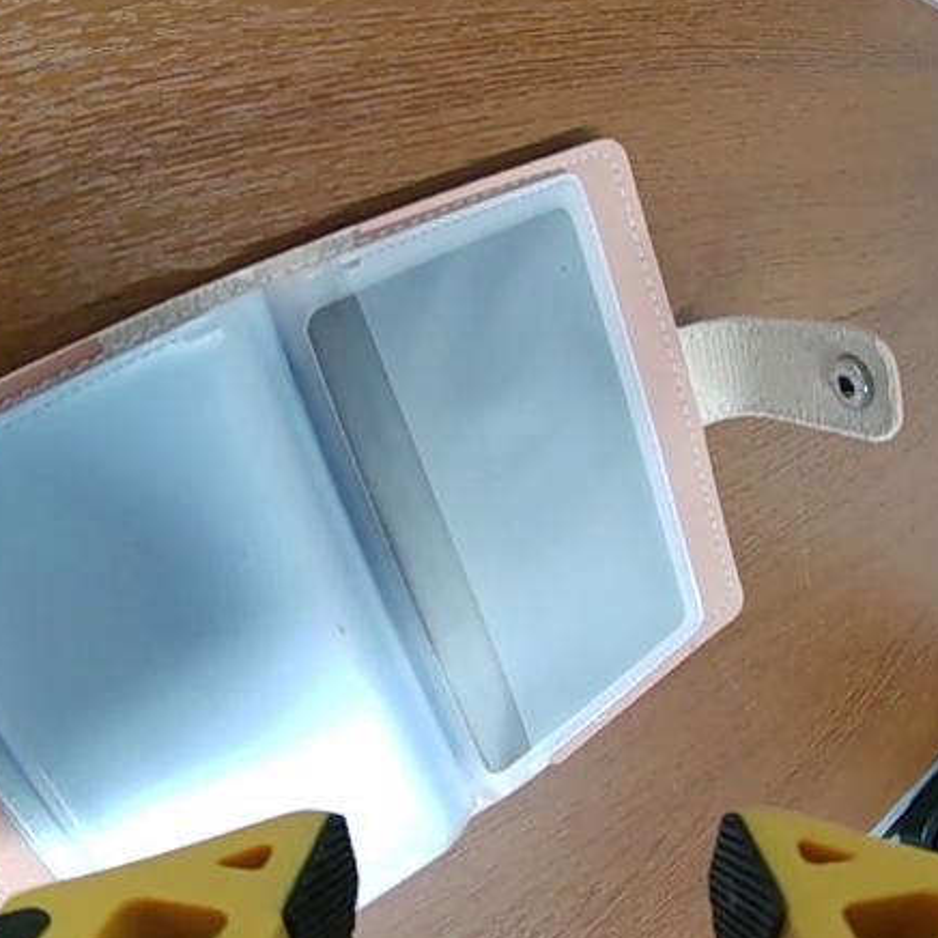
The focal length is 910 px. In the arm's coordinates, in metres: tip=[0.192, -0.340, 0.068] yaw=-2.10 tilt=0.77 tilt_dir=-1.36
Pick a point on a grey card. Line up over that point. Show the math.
Grey card: at (502, 465)
Spot straight below the gripper: (356, 702)
Gap right in the picture ~ 0.027 m
Gap up in the picture ~ 0.037 m
Picture right, in the arm's axes = (cos(yaw), sin(yaw)) = (cos(-2.10), sin(-2.10)) = (-0.505, -0.863)
Picture up, in the arm's axes = (-sin(yaw), cos(yaw)) = (0.863, -0.505)
Move = gap right * picture right + gap up * picture up = 0.027 * (-0.505, -0.863) + 0.037 * (0.863, -0.505) = (0.018, -0.042) m
New position = tip + move = (0.192, -0.340) + (0.018, -0.042) = (0.210, -0.382) m
Length of the move = sqrt(0.018**2 + (-0.042)**2) = 0.046 m
Lined up to begin with (within 0.02 m)? 0.046 >= 0.02, so no
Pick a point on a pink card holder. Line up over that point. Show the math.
Pink card holder: at (672, 422)
Spot straight below the gripper: (356, 702)
Gap right in the picture ~ 0.069 m
Gap up in the picture ~ 0.043 m
Picture right, in the arm's axes = (cos(yaw), sin(yaw)) = (cos(-2.10), sin(-2.10)) = (-0.505, -0.863)
Picture up, in the arm's axes = (-sin(yaw), cos(yaw)) = (0.863, -0.505)
Move = gap right * picture right + gap up * picture up = 0.069 * (-0.505, -0.863) + 0.043 * (0.863, -0.505) = (0.002, -0.081) m
New position = tip + move = (0.192, -0.340) + (0.002, -0.081) = (0.194, -0.421) m
Length of the move = sqrt(0.002**2 + (-0.081)**2) = 0.081 m
Lined up to begin with (within 0.02 m)? 0.081 >= 0.02, so no
